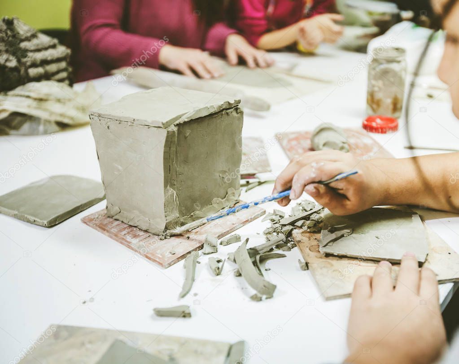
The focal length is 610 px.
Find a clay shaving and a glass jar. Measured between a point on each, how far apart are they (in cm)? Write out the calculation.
Clay shaving: at (189, 273), depth ≈ 53.9 cm
Glass jar: at (386, 83), depth ≈ 84.3 cm
Offset in the image plane ≈ 33.4 cm
Depth offset = 84.3 - 53.9 = 30.4 cm
Total distance = √(offset in the image plane² + depth offset²) = √(33.4² + 30.4²) = 45.2 cm
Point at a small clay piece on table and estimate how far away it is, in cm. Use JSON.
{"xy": [375, 235], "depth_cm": 55.6}
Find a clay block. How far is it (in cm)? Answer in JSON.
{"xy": [168, 156], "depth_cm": 55.8}
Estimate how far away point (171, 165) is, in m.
0.565
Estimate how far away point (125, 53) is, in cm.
110.3
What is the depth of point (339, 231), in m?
0.559
